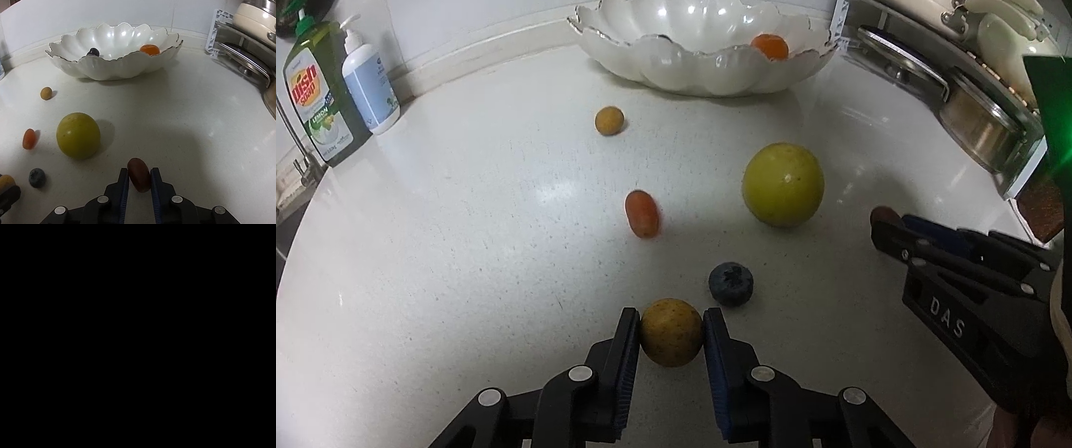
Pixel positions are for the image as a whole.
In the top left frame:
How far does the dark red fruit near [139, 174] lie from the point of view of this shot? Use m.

0.105 m.

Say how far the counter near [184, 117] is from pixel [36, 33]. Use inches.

19.8 in.

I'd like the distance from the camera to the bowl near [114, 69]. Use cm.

19.7 cm.

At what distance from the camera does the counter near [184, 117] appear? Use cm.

19.2 cm.

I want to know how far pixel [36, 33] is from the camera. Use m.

0.333 m.

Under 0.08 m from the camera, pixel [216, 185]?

No.

